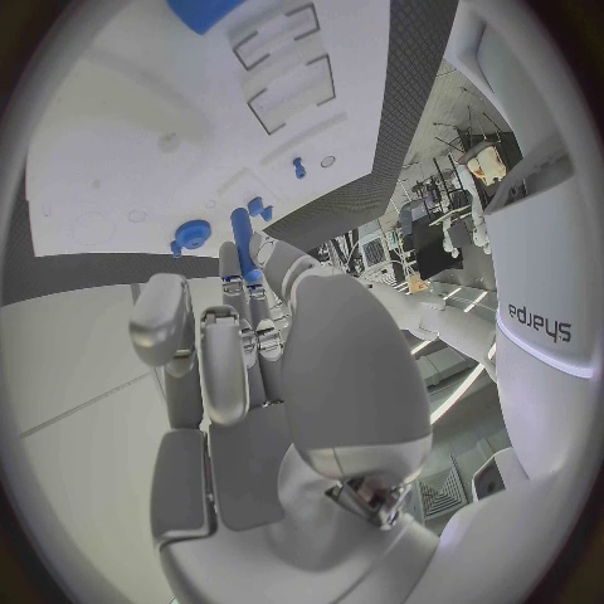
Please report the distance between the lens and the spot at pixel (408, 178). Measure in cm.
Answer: 160.8 centimeters from the camera.
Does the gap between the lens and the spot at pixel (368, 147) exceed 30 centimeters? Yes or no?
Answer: No
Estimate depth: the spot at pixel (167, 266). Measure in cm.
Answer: The depth is 31.2 centimeters.
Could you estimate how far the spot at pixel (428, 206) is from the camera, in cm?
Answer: Maybe 167.8 centimeters.
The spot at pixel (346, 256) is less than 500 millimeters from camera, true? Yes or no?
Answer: No
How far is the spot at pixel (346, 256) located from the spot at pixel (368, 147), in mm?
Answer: Estimated: 608 millimeters.
